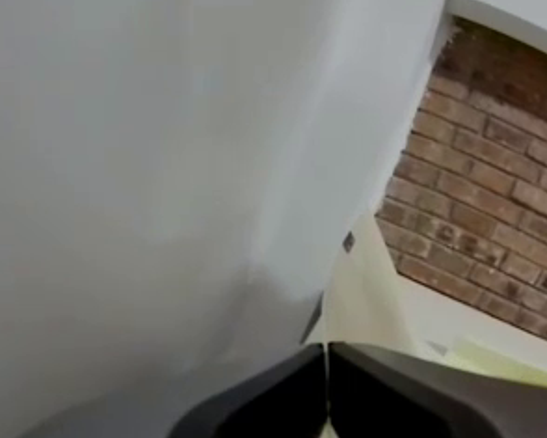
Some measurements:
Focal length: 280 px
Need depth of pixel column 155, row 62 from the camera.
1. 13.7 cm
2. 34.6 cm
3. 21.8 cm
3
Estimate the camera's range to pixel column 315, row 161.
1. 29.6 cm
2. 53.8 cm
2
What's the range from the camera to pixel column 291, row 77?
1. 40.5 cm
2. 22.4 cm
1
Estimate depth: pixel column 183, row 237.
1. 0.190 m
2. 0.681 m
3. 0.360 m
3
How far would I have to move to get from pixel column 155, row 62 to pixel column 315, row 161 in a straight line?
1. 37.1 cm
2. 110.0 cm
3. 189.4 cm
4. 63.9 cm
1
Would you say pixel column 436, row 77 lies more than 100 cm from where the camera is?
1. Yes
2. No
2
